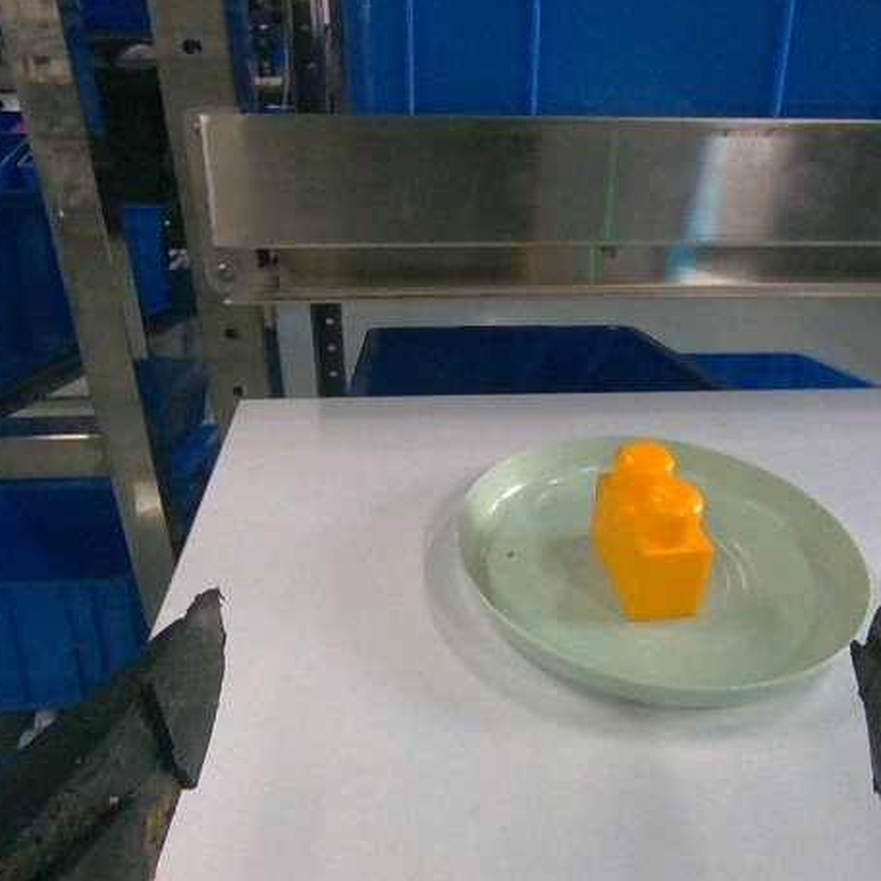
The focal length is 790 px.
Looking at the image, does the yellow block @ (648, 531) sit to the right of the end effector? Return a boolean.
True
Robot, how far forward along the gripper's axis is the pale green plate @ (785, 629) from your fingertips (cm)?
17.4 cm or so.
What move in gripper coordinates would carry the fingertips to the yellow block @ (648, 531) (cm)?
The gripper should go 6.6 cm right, 11.5 cm down and 18.8 cm forward.
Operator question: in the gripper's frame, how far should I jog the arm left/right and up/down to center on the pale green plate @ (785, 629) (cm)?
Move 12.7 cm right and 15.7 cm down.
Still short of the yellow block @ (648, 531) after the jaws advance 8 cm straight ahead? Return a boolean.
True
